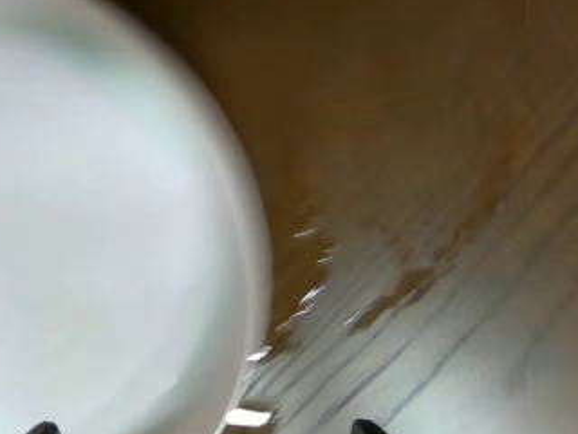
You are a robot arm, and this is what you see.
Prompt: How far is pixel (394,353) from me, looking through this camera?
Response: Pixel (394,353) sits about 7.8 in away.

Prompt: Depth reading at pixel (382,60)?
Response: 7.0 in or so.

Prompt: Give me the range from the camera to pixel (100,360).
Response: Its depth is about 7.6 in.

Prompt: Can you estimate how far pixel (382,60) is from pixel (100,360)?
Response: About 5.2 in apart.

